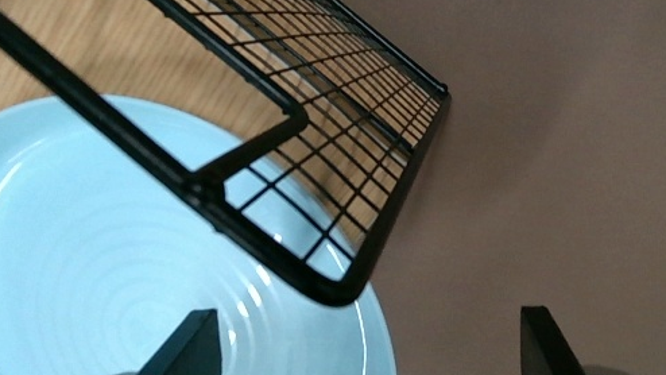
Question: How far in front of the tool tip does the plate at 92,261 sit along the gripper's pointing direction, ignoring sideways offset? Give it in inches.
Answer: 1.0in

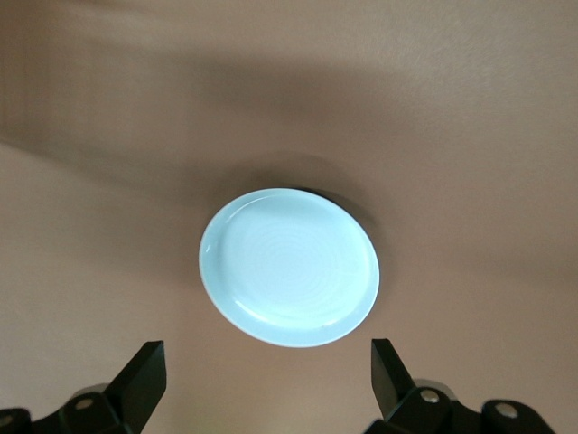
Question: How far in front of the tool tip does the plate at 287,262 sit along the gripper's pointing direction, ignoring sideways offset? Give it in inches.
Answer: 7.8in

